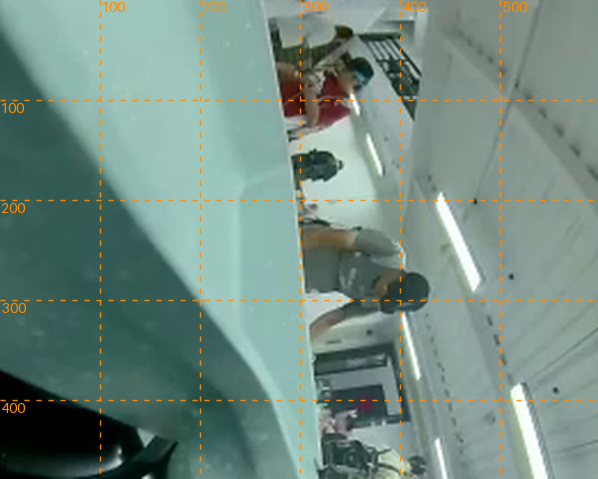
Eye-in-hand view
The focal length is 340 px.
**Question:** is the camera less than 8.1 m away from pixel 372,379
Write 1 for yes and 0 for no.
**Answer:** 1

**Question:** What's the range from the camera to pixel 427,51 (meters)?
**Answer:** 3.70

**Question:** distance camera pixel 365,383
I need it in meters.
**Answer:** 4.24

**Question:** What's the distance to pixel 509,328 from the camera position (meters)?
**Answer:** 3.01

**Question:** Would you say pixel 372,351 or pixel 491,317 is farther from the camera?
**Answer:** pixel 372,351

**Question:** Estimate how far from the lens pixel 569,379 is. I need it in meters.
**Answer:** 2.11

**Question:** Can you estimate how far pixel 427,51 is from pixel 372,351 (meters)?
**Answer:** 3.67

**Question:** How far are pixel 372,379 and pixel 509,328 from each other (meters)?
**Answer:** 1.96

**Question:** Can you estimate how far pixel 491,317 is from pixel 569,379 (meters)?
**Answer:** 1.27

